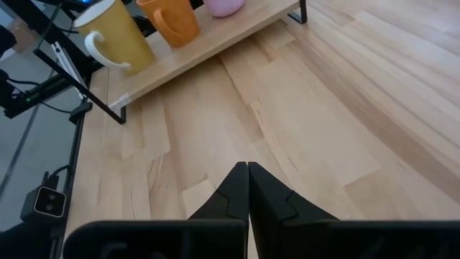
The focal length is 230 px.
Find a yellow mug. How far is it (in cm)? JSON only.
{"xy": [116, 42], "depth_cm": 40.7}
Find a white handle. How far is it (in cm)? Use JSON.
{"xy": [95, 35], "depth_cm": 37.9}
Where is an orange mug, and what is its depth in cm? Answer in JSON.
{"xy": [169, 14], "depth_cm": 40.0}
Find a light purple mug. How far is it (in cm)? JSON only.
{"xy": [223, 10], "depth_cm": 44.5}
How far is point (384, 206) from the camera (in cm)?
22.5
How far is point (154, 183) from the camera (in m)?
0.346
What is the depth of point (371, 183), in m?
0.241
